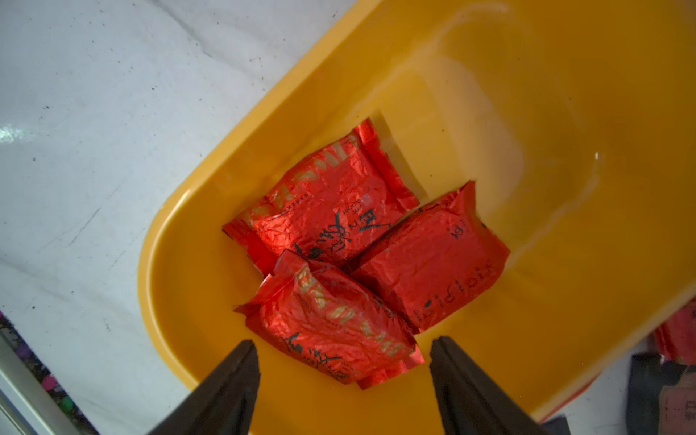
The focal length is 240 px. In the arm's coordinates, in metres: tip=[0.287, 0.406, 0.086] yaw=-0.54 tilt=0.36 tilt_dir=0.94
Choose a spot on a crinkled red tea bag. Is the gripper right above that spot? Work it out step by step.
Crinkled red tea bag: pixel (337, 201)
Going straight down, the gripper lands at: (343, 318)
Gap right in the image ≈ -0.003 m
Gap up in the image ≈ 0.052 m
Image right, in the arm's axes = (cos(yaw), sin(yaw)) = (cos(-0.54), sin(-0.54)) = (0.858, -0.514)
Image up, in the arm's axes = (-sin(yaw), cos(yaw)) = (0.514, 0.858)
Move = gap right × image right + gap up × image up = -0.003 × (0.858, -0.514) + 0.052 × (0.514, 0.858) = (0.024, 0.046) m
Goal = tip + move = (0.287, 0.406) + (0.024, 0.046) = (0.311, 0.452) m
Length of the move = √(0.024² + 0.046²) = 0.052 m
Lined up (within 0.02 m)? 0.052 ≥ 0.02, so no
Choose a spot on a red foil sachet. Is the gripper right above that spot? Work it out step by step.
Red foil sachet: pixel (433, 263)
Going straight down, the gripper lands at: (343, 318)
Gap right in the image ≈ 0.052 m
Gap up in the image ≈ 0.020 m
Image right, in the arm's axes = (cos(yaw), sin(yaw)) = (cos(-0.54), sin(-0.54)) = (0.858, -0.514)
Image up, in the arm's axes = (-sin(yaw), cos(yaw)) = (0.514, 0.858)
Move = gap right × image right + gap up × image up = 0.052 × (0.858, -0.514) + 0.020 × (0.514, 0.858) = (0.055, -0.010) m
Goal = tip + move = (0.287, 0.406) + (0.055, -0.010) = (0.342, 0.396) m
Length of the move = √(0.055² + (-0.010)²) = 0.056 m
Lined up (within 0.02 m)? 0.056 ≥ 0.02, so no
